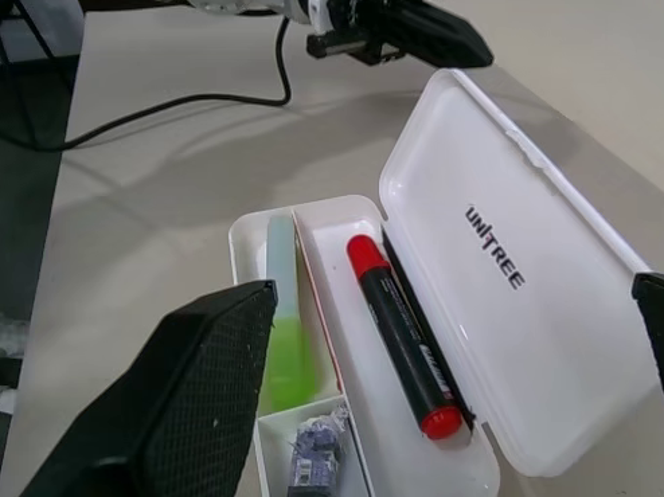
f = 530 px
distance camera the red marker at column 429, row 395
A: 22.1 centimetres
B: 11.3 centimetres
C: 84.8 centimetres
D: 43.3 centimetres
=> A
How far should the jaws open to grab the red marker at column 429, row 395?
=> 1.7 centimetres
